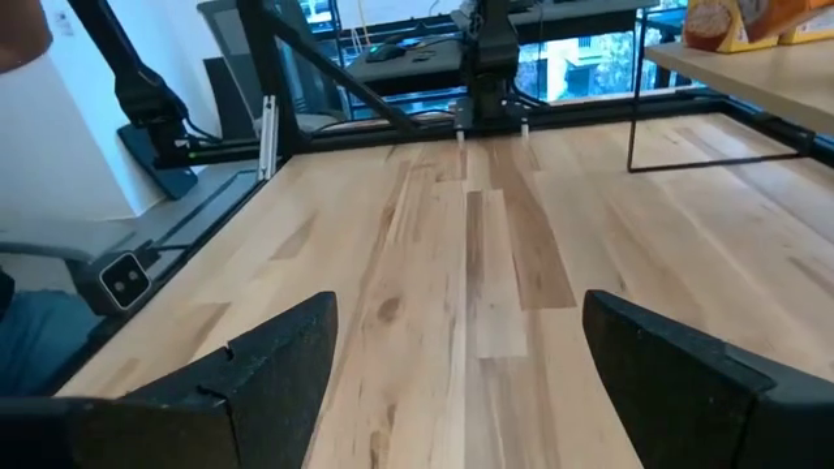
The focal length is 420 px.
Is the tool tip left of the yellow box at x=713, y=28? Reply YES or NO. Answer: YES
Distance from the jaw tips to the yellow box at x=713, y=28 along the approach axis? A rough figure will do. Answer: Roughly 33cm ahead of the tips.
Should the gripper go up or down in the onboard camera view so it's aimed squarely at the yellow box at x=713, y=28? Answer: Up from the camera's view.
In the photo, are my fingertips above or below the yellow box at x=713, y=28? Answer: The fingertips appear below the yellow box at x=713, y=28 in the photo.
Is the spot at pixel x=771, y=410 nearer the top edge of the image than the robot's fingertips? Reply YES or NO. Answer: NO.
